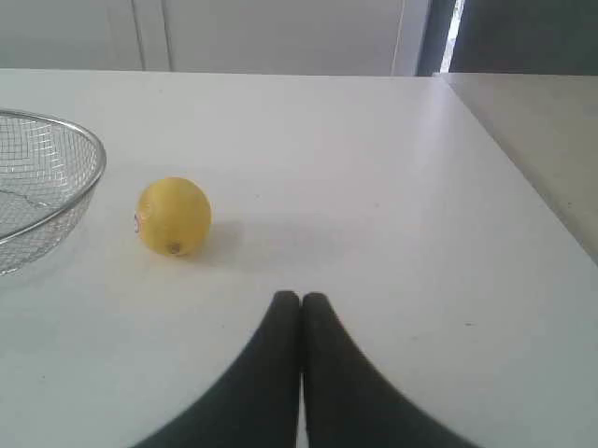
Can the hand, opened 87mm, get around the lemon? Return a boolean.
True
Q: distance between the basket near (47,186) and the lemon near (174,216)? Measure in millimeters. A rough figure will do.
165
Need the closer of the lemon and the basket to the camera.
lemon
